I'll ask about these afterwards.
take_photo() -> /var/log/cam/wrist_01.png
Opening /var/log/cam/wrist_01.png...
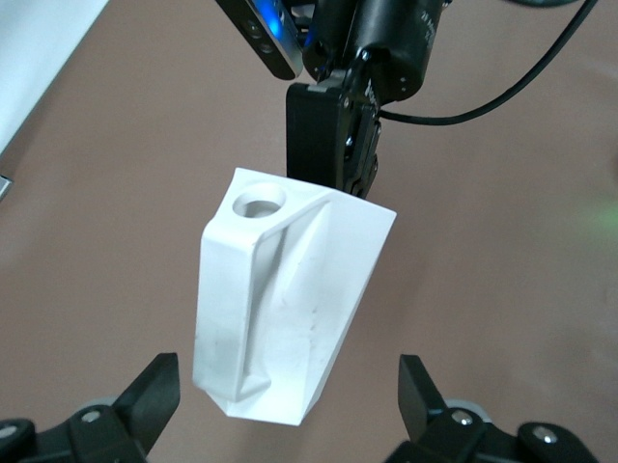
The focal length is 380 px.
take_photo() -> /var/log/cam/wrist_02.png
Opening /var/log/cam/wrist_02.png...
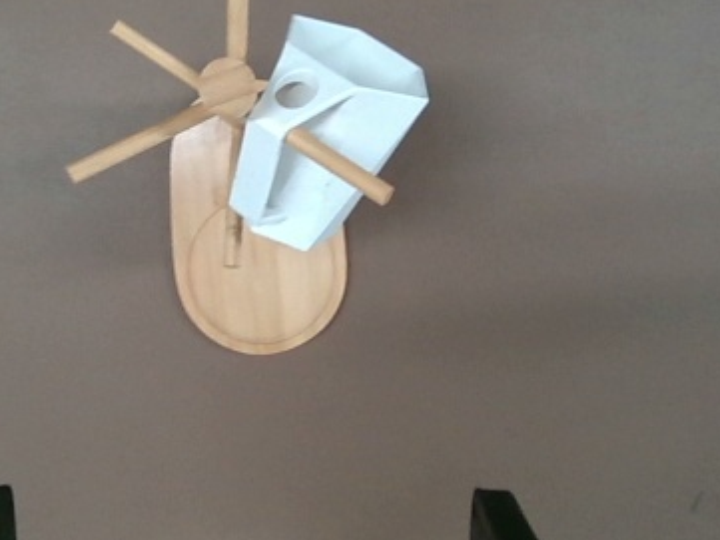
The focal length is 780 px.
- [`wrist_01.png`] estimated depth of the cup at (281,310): 189 millimetres
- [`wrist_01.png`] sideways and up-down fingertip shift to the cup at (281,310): left: 5 millimetres and up: 22 millimetres
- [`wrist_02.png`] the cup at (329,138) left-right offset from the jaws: right: 28 millimetres
